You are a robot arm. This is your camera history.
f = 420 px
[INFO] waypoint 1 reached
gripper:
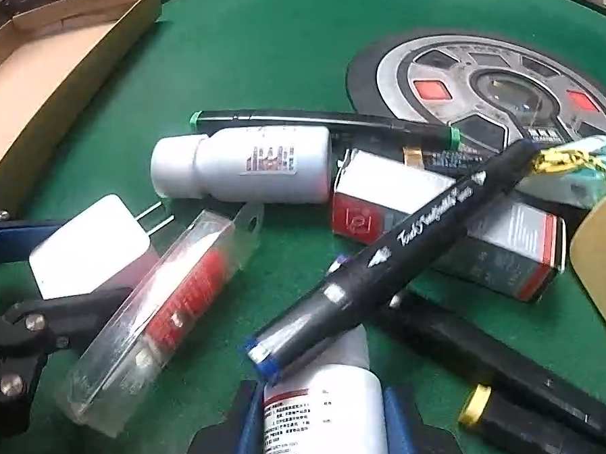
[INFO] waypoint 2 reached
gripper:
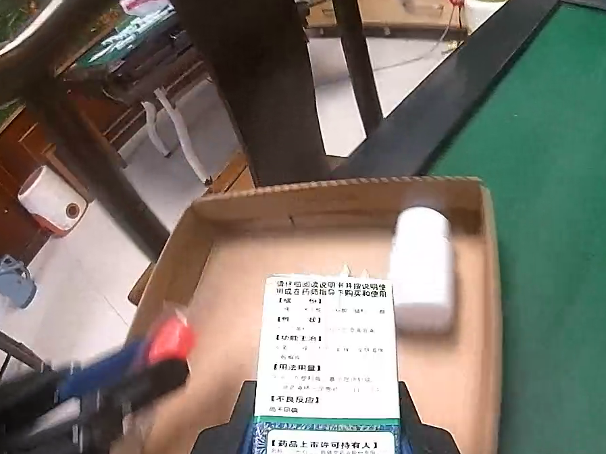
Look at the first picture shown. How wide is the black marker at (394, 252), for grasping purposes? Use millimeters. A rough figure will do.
Probably around 16mm.
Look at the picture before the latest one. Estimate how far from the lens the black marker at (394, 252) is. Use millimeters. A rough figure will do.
Estimated at 121mm.
